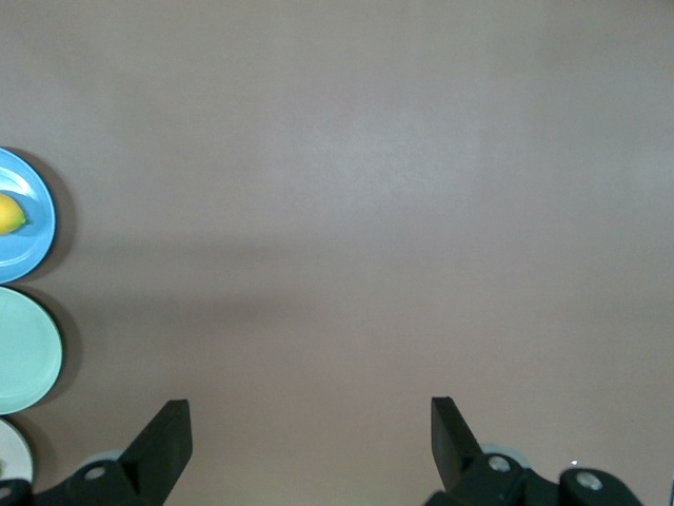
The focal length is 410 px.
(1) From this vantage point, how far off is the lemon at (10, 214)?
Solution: about 54.9 centimeters
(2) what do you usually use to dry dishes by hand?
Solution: A dish towel
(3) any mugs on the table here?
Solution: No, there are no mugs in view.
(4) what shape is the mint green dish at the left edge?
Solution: It looks round, though its left side is cut off by the frame.
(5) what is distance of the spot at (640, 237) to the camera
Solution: about 65.7 centimeters
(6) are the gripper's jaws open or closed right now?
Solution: The jaws are open, with a wide gap between them.
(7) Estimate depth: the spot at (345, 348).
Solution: about 65.6 centimeters
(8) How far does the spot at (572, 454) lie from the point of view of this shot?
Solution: about 71.5 centimeters
